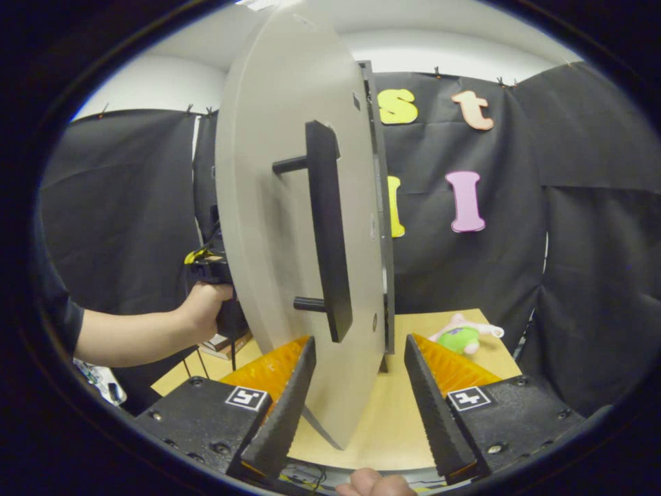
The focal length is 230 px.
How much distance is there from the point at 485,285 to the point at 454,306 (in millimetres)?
151

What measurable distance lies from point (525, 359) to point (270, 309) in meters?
1.150

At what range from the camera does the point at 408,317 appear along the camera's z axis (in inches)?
26.60

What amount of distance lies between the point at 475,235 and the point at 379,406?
660 millimetres

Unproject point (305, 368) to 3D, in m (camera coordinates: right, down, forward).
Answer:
(-0.016, 0.077, 0.108)

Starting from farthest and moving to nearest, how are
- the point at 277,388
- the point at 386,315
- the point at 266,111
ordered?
the point at 386,315 → the point at 266,111 → the point at 277,388

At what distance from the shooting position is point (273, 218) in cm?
12.9

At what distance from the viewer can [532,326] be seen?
58.5 cm

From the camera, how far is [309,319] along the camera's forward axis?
0.531 feet

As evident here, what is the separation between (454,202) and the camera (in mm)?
648

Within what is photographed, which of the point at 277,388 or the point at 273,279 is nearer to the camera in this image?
the point at 277,388

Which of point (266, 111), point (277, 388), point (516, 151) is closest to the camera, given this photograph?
point (277, 388)

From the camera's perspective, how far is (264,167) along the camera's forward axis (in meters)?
0.119

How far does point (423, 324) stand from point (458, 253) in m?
0.301

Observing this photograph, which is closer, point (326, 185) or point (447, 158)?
point (326, 185)

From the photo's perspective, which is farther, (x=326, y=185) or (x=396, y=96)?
(x=396, y=96)

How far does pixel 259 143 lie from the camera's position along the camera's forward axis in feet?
0.372

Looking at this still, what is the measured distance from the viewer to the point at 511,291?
2.040ft

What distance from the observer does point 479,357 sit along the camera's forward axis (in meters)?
0.415

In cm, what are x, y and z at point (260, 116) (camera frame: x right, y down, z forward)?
(-4.6, -9.1, 11.0)

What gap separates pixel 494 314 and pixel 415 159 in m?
0.734

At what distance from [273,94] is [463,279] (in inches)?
31.41

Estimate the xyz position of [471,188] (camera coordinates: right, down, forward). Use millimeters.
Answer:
(471, -237, 619)
